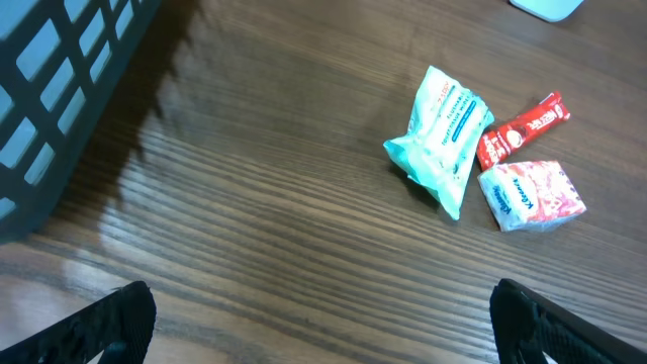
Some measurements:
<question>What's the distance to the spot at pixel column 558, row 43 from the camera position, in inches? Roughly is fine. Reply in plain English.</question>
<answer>Measured from the camera, the spot at pixel column 558, row 43 is 17 inches away.</answer>
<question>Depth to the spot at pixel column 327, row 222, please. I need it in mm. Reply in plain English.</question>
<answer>From the lens, the spot at pixel column 327, row 222 is about 246 millimetres away.</answer>
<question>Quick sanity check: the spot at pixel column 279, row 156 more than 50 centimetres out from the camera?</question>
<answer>No</answer>
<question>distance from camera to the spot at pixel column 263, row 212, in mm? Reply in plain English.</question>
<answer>The depth of the spot at pixel column 263, row 212 is 237 millimetres.</answer>
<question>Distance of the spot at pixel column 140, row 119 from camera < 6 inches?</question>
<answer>No</answer>
